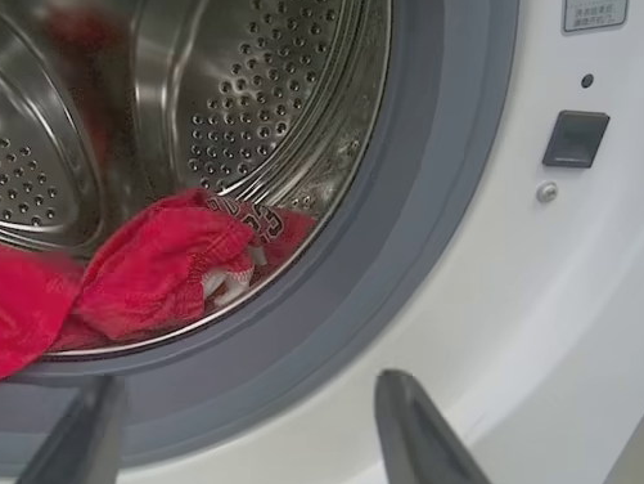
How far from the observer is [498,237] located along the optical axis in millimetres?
278

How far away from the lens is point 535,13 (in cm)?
23.7

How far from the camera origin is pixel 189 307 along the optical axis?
324 mm

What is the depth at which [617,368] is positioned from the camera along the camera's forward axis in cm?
31.1

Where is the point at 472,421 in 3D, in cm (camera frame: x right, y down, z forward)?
(7.5, 9.0, 31.5)

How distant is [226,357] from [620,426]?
0.199m

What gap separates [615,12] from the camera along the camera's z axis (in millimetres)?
241

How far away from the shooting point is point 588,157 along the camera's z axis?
265mm

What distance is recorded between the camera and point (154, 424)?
0.298 metres

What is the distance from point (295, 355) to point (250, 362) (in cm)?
2.3

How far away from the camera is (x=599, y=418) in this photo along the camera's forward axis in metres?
0.319

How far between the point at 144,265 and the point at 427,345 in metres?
0.145

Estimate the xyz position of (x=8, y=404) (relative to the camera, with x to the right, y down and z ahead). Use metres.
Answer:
(-0.149, 0.076, 0.276)

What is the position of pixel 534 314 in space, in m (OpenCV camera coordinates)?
(0.097, 0.034, 0.300)

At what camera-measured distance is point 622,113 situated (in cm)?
26.0

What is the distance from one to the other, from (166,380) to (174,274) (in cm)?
5.4

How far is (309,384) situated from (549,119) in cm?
15.5
